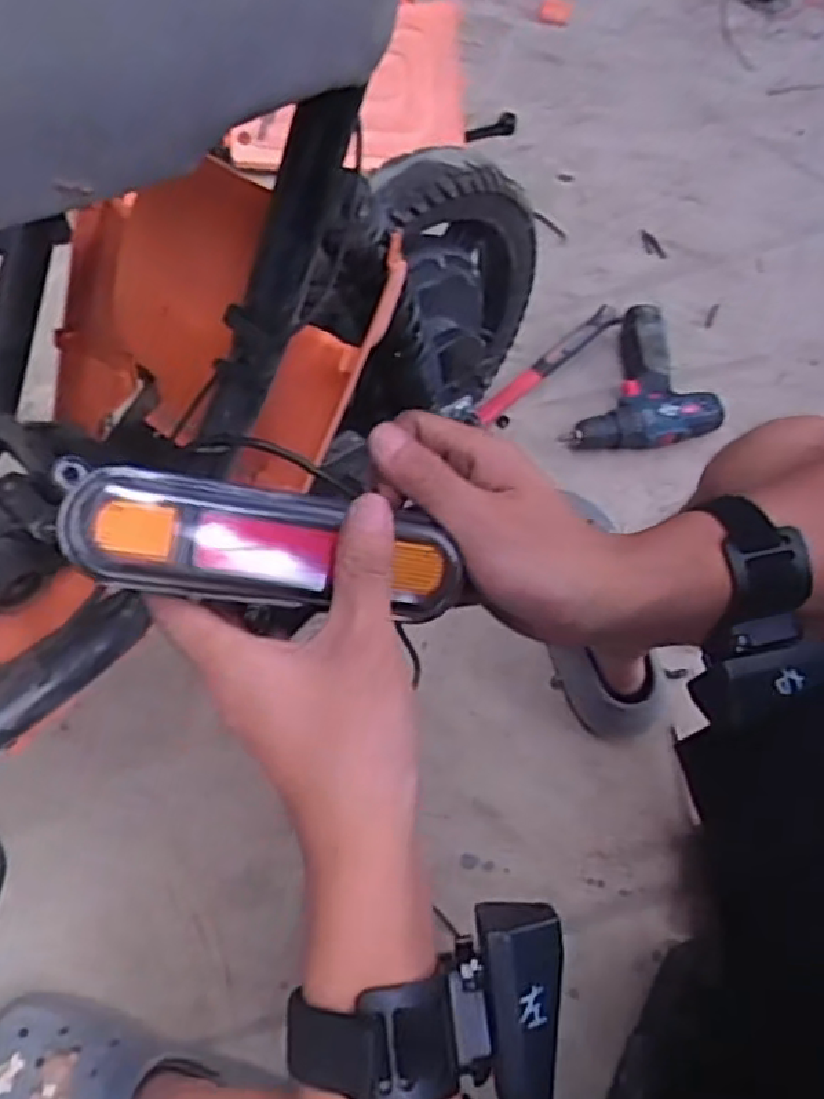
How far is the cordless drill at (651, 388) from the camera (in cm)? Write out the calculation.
Edges: (576, 423), (722, 423)
Physical size ≈ 18.3 cm
Size in the image = 722 - 576 = 146 px
Focal length ≈ 880 px
Distance from the camera = focal length · physical size / size in the image = 880 · 18.3 / 146 = 110.3 cm
